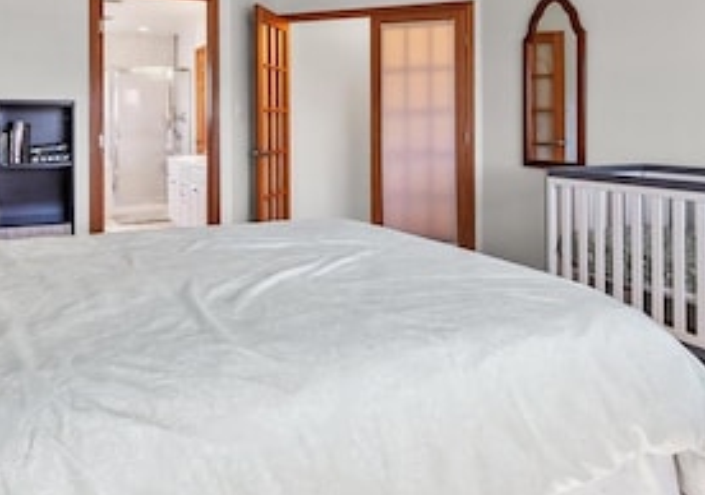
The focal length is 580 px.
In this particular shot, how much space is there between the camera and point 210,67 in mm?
3986

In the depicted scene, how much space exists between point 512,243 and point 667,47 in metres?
1.61

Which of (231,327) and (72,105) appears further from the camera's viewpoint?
(72,105)

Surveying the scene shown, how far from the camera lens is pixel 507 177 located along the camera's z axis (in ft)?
13.8

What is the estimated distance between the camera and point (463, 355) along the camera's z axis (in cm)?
108

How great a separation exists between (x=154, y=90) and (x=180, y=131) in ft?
2.28

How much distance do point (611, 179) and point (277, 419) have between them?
94.4 inches

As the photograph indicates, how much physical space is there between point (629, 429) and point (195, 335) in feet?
2.71

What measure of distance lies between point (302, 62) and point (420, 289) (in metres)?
4.91

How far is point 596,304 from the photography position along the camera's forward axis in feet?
4.38

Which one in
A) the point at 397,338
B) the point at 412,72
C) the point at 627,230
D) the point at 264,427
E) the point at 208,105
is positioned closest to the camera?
the point at 264,427

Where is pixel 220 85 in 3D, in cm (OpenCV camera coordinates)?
(-99, -121, 406)

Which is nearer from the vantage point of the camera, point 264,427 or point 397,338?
point 264,427

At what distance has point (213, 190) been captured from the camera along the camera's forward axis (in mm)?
4250

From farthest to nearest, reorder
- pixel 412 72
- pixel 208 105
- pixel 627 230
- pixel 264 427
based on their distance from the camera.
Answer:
pixel 412 72, pixel 208 105, pixel 627 230, pixel 264 427

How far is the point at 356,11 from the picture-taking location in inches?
181

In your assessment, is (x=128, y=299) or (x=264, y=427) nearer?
(x=264, y=427)

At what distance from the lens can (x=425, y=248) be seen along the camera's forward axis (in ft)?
5.83

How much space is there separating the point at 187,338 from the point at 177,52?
7.09m

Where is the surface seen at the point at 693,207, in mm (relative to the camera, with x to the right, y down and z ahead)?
(1383, -199, 2557)

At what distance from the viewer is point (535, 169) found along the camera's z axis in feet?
13.2

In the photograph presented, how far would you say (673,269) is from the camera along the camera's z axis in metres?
2.59

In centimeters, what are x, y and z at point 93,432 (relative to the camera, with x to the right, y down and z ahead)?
(-33, 23, 76)
